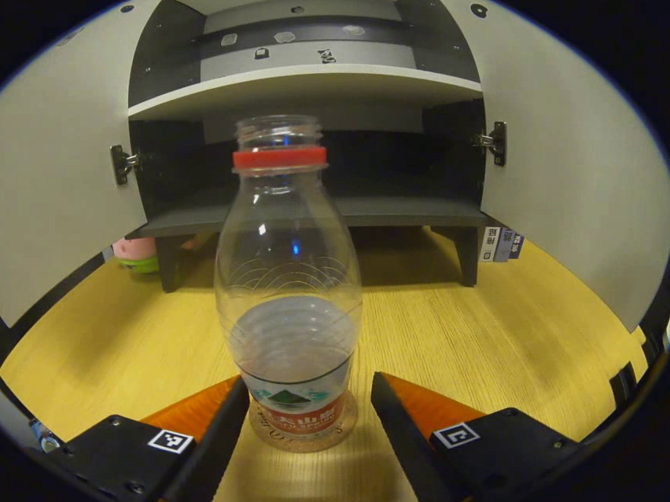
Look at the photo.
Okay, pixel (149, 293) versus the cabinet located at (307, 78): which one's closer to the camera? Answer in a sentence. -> The cabinet located at (307, 78) sits closer.
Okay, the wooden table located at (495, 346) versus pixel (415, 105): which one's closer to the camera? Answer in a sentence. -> The wooden table located at (495, 346) sits closer.
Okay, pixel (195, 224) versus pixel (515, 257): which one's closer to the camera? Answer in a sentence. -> Pixel (195, 224) sits closer.
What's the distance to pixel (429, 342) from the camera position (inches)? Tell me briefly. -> About 9.7 inches.
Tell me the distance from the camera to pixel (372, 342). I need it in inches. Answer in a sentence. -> Pixel (372, 342) sits about 9.9 inches away.
